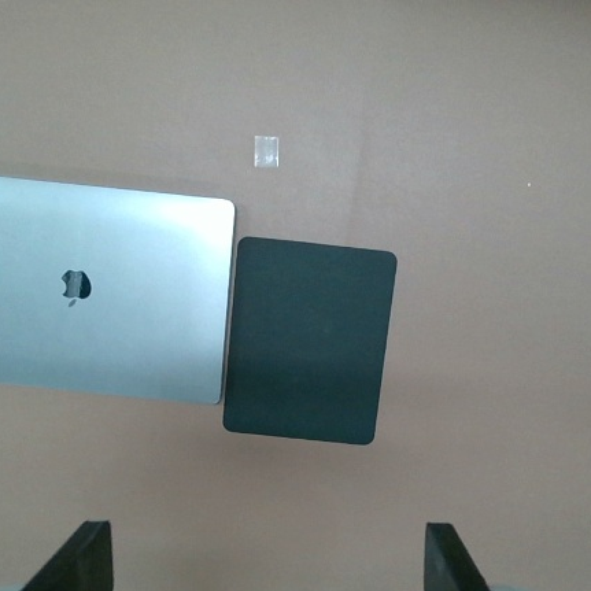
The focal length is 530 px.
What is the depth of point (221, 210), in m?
0.522
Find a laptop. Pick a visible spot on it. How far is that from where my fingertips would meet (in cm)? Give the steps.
Where the fingertips would meet: at (269, 536), depth ≈ 16.4 cm
Laptop: at (69, 287), depth ≈ 53.4 cm
Forward = object depth − fingertip depth = 53.4 − 16.4 = 37.0 cm
Right of the fingertips ≈ -22.6 cm
Down from the fingertips ≈ -11.0 cm
Total distance = √(forward² + right² + down²) = √(37.0² + (-22.6)² + (-11.0)²) = 44.7 cm
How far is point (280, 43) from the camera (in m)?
0.507
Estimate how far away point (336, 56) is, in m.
0.509
